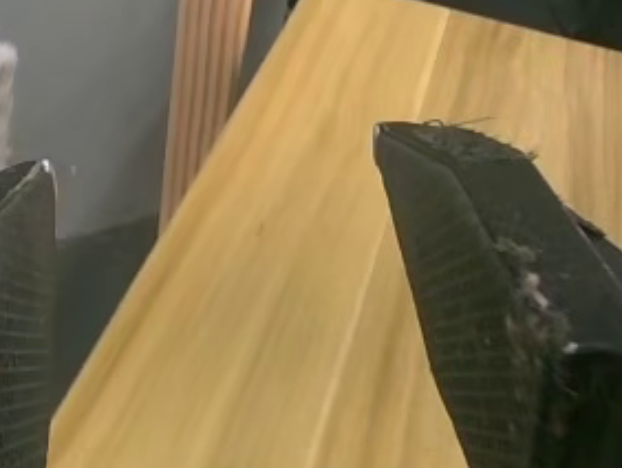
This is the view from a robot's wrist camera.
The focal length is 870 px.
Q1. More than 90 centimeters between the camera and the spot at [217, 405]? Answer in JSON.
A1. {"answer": false}

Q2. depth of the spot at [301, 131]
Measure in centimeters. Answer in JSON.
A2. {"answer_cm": 51}

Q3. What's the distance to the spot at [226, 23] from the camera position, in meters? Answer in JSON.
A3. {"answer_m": 0.56}

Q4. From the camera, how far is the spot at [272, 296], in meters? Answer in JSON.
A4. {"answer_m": 0.42}

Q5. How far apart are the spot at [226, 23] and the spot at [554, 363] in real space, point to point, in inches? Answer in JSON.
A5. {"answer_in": 20}

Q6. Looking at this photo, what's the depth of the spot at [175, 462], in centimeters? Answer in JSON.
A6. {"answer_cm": 35}

